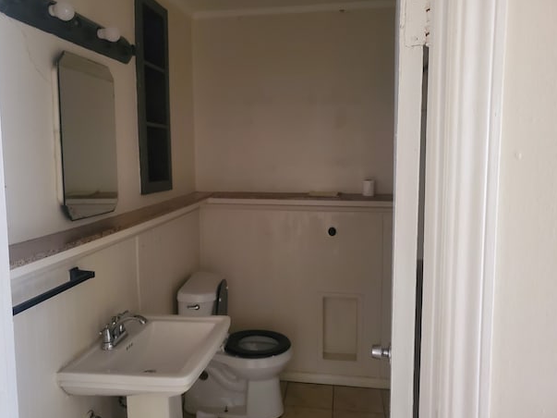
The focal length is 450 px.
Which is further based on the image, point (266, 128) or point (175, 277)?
point (266, 128)

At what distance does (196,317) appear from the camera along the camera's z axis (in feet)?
5.96

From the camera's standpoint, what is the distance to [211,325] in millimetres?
1781

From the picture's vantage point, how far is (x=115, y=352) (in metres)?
1.57

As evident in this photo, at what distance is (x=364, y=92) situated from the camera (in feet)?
9.43

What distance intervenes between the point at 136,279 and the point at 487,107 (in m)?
1.64

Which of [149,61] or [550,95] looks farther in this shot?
[149,61]

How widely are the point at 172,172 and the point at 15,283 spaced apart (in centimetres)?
155

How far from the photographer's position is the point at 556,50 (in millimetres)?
651

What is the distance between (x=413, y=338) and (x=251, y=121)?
2.37m

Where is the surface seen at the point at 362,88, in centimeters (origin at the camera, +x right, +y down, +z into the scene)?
(54, -77, 287)

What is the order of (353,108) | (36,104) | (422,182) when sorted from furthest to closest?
(353,108) → (36,104) → (422,182)

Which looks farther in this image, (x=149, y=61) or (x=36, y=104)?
(x=149, y=61)

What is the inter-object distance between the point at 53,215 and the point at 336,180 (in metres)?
1.84

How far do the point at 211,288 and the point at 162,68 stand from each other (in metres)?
1.25

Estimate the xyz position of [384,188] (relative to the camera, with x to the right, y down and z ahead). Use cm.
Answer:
(68, -13, 290)

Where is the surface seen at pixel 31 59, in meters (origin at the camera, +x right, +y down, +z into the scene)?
(-0.79, -0.48, 1.42)

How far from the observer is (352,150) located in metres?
2.92

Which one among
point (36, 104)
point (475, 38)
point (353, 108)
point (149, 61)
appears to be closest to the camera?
point (475, 38)

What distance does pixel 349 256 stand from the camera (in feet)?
9.07

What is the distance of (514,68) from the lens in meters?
0.66

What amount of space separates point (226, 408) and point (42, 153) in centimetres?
171

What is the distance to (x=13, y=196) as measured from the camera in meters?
1.36
